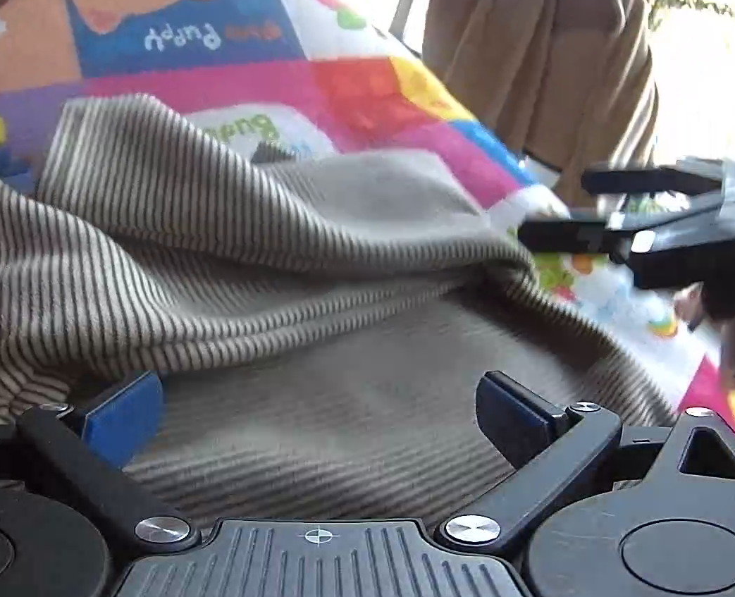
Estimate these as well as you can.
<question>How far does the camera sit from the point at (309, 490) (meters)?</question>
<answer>0.169 meters</answer>
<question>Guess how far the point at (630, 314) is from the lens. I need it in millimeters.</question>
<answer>352 millimeters</answer>
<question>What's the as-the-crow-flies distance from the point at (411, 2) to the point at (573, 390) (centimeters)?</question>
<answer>278.6 centimeters</answer>
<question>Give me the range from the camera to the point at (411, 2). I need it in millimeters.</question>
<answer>2523 millimeters</answer>
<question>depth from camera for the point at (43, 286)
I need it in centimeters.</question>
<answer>16.1 centimeters</answer>
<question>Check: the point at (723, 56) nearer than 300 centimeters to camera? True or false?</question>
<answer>True</answer>
